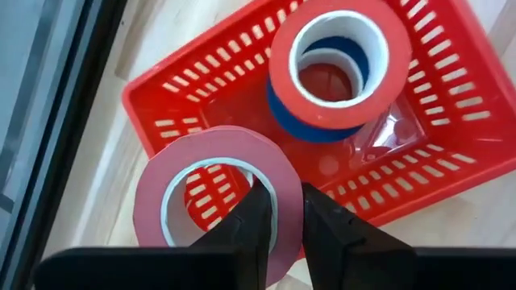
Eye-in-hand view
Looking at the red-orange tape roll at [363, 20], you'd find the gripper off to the left in this shot.
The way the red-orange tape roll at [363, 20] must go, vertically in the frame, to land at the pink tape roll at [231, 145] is down.
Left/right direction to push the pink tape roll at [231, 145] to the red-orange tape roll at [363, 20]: right.
